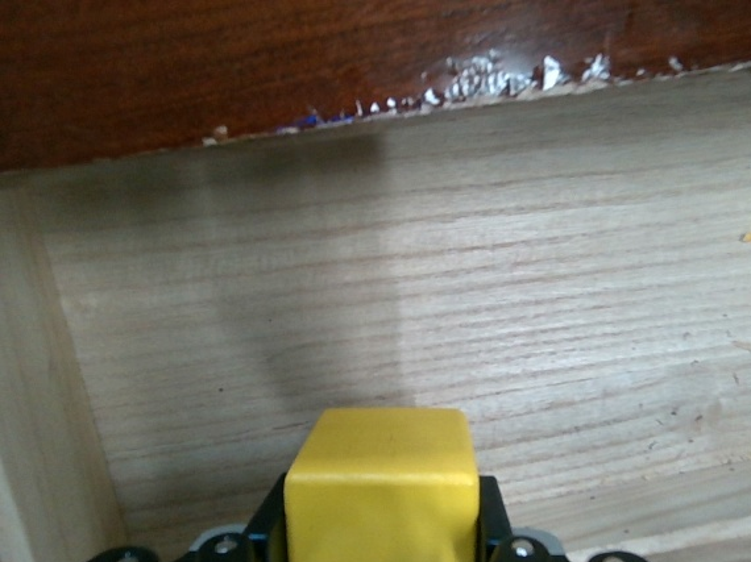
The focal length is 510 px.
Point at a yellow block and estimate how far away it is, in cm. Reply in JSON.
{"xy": [382, 487], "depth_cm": 12.8}
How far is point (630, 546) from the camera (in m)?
0.208
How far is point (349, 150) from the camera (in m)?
0.202
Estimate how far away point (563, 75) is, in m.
0.130
